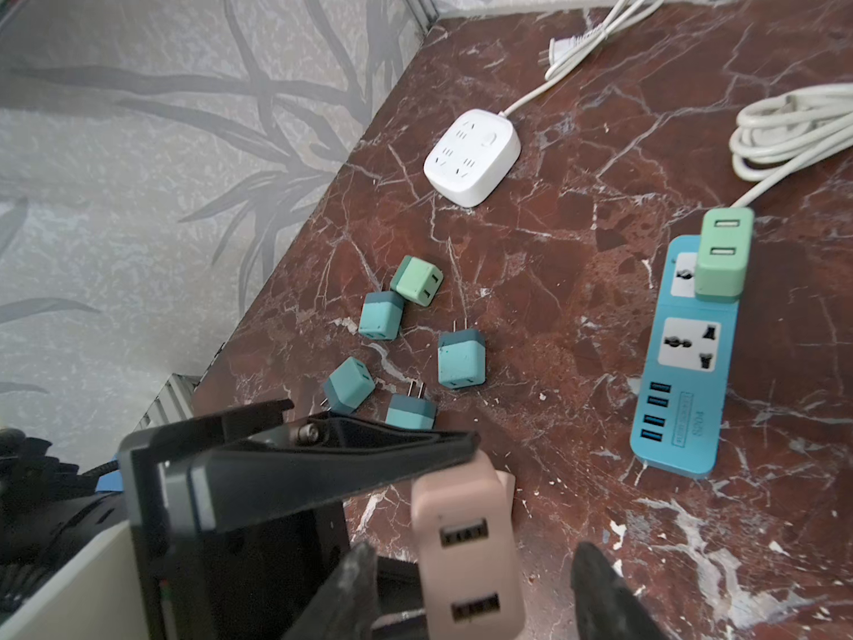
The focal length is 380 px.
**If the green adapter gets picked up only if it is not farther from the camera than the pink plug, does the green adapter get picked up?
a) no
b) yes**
a

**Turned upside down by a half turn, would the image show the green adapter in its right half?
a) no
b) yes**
a

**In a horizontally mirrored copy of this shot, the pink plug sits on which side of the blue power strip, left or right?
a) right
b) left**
a

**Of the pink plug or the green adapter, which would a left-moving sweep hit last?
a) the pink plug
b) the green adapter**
a

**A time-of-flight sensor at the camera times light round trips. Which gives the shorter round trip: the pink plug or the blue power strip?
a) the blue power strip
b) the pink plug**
b

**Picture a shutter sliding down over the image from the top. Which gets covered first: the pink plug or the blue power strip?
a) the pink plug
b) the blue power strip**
b

